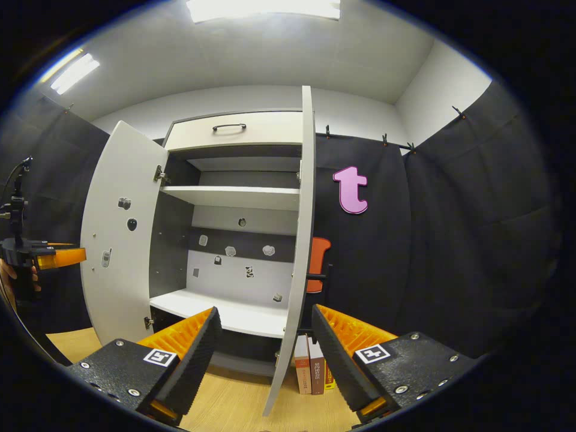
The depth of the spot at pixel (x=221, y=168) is 782 millimetres.
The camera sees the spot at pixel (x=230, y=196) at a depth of 580 millimetres.
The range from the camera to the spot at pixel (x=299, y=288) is 208 millimetres.
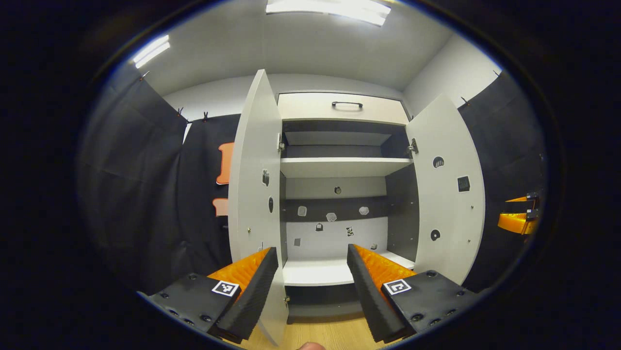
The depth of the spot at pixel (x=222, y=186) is 752 millimetres.
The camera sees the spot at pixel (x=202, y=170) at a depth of 750 millimetres.
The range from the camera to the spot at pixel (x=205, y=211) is 707 millimetres.
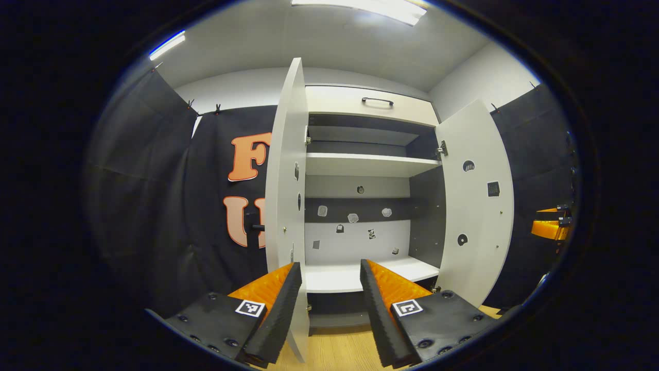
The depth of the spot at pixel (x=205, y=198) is 663 millimetres.
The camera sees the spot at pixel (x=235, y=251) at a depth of 677 millimetres.
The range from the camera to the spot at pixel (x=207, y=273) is 615 millimetres.
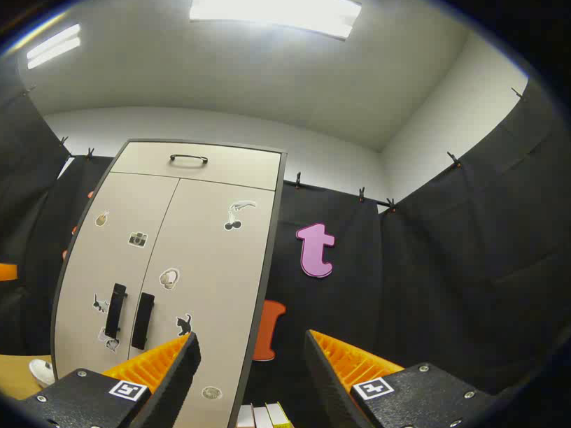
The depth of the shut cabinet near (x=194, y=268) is 439 millimetres.
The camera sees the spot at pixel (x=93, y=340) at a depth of 288 millimetres.
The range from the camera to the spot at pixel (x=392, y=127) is 2252 millimetres.
